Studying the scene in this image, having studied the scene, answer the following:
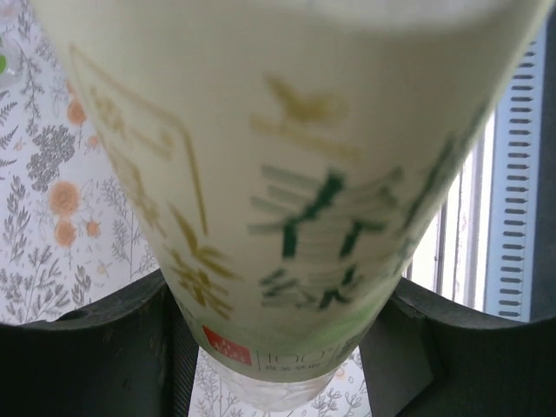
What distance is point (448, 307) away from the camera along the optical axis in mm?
82

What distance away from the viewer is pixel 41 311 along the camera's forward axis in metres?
0.41

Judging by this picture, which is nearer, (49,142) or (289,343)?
(289,343)

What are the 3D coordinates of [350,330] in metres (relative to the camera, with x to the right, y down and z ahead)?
(0.019, 0.031, 0.087)

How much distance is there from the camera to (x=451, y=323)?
2.57 inches

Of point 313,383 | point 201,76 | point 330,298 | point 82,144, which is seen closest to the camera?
point 201,76

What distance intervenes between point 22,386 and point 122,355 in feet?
0.09

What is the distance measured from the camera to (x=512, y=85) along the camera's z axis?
0.33 metres

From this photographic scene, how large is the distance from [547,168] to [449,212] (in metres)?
0.10

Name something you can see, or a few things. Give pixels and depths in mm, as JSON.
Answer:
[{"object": "bottle", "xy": [287, 174], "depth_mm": 48}]

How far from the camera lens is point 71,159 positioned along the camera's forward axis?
0.41m

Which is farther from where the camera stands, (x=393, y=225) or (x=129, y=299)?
(x=129, y=299)

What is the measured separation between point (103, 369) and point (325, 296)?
4.4 centimetres

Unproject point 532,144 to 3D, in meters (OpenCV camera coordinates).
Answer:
(0.251, -0.063, 0.327)

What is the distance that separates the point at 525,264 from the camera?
32.6cm

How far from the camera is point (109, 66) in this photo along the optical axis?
4.3 cm

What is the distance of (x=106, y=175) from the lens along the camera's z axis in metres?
0.40

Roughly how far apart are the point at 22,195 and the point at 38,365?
467 millimetres
